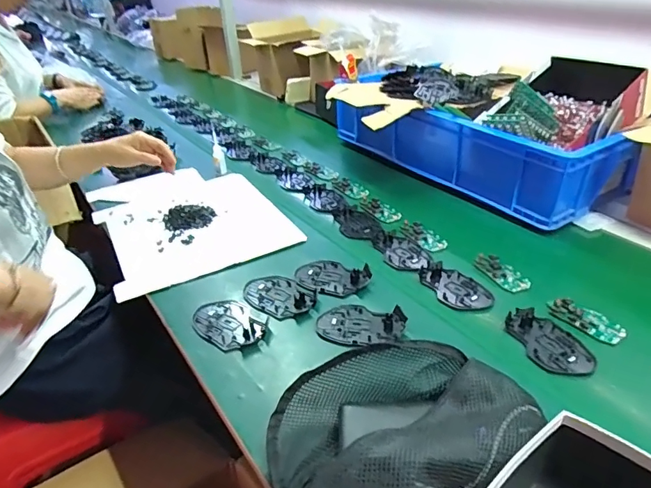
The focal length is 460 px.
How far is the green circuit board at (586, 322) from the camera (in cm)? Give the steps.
Edge pixels: (551, 300), (622, 340)
Actual size: about 10.9 cm
Size in pixels = sqrt((622 - 551)^2 + (340 - 300)^2) = 81 px
Distance from the camera = focal length * actual size / size in pixels = 460 * 10.9 / 81 = 61.9 cm
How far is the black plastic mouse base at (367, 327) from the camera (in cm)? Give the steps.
Edge pixels: (316, 325), (406, 325)
Actual size: about 12.0 cm
Size in pixels = 406 - 316 = 90 px
Distance from the camera = focal length * actual size / size in pixels = 460 * 12.0 / 90 = 61.3 cm
